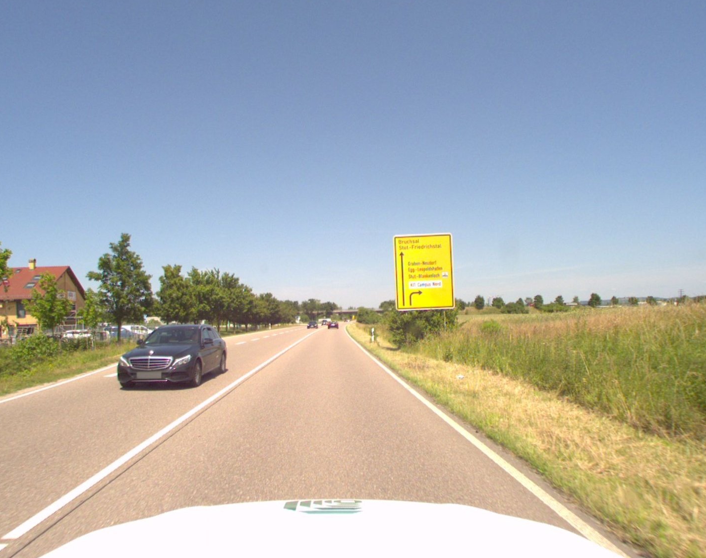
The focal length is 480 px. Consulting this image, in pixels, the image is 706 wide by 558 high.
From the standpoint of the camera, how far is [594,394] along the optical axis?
7950 millimetres

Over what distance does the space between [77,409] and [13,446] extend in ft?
7.77

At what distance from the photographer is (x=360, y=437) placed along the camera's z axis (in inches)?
238

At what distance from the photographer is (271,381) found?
38.3 feet

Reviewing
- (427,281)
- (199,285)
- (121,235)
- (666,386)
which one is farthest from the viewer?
(199,285)

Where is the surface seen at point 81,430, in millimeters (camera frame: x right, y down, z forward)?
(-3881, 2120, 6404)

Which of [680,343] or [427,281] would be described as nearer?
[680,343]

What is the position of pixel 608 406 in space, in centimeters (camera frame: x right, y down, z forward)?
(383, 193, 749)

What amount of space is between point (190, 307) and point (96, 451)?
139 feet

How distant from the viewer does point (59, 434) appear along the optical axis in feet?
20.0

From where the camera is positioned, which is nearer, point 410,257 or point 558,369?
point 558,369

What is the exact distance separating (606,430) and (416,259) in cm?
1718

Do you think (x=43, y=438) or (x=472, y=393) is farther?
(x=472, y=393)

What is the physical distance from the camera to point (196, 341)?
12269mm

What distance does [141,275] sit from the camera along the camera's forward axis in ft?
114

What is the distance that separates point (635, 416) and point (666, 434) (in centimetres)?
72

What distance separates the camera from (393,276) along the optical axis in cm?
2312

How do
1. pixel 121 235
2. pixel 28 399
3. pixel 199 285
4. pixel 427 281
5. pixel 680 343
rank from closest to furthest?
pixel 28 399
pixel 680 343
pixel 427 281
pixel 121 235
pixel 199 285

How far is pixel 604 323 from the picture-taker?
43.1 ft

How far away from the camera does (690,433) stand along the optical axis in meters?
5.82

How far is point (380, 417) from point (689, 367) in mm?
4346

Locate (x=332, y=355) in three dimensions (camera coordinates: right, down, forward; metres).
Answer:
(-0.95, 3.24, 20.45)

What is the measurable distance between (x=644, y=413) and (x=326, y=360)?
1214 centimetres
